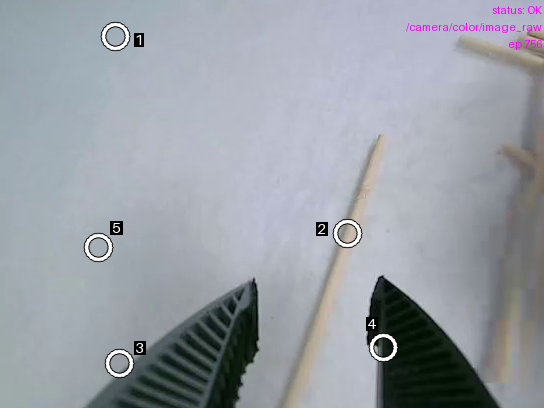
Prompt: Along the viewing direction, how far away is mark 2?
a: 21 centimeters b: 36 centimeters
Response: a

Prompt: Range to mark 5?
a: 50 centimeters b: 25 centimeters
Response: b

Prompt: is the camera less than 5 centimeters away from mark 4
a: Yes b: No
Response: b

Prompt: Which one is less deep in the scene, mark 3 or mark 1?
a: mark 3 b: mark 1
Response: a

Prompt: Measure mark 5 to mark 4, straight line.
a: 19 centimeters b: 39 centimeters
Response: a

